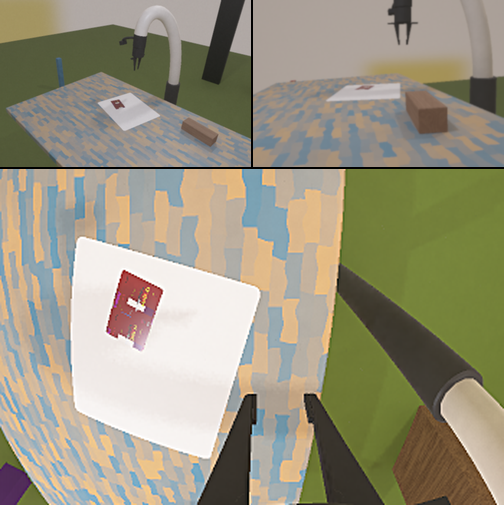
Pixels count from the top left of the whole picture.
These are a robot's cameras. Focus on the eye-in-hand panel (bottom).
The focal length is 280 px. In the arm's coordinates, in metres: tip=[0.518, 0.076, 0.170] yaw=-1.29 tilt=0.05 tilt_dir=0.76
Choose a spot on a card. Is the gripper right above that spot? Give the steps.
Card: pixel (133, 310)
Spot straight below the gripper: (275, 307)
Gap right in the picture ~ -0.161 m
Gap up in the picture ~ -0.005 m
Picture right, in the arm's axes = (cos(yaw), sin(yaw)) = (cos(-1.29), sin(-1.29)) = (0.277, -0.961)
Picture up, in the arm's axes = (-sin(yaw), cos(yaw)) = (0.961, 0.277)
Move = gap right * picture right + gap up * picture up = -0.161 * (0.277, -0.961) + (-0.005) * (0.961, 0.277) = (-0.049, 0.153) m
Goal = tip + move = (0.518, 0.076) + (-0.049, 0.153) = (0.469, 0.229) m
Length of the move = sqrt((-0.049)**2 + 0.153**2) = 0.161 m
Lined up (within 0.02 m)? 0.161 >= 0.02, so no
